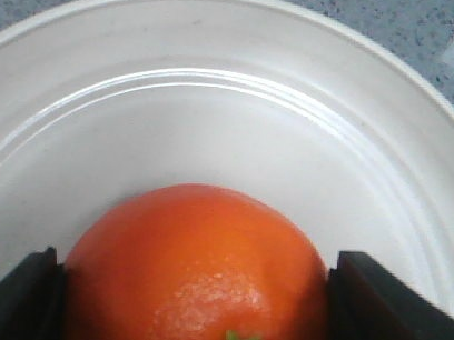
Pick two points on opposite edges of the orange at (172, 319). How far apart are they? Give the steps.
Real size ≈ 5.3 cm
Edge pixels: (65, 319), (325, 319)
Size in pixels = 325 - 65 = 260 px
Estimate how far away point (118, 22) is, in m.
0.168
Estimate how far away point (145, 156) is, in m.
0.180
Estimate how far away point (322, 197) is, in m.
0.186
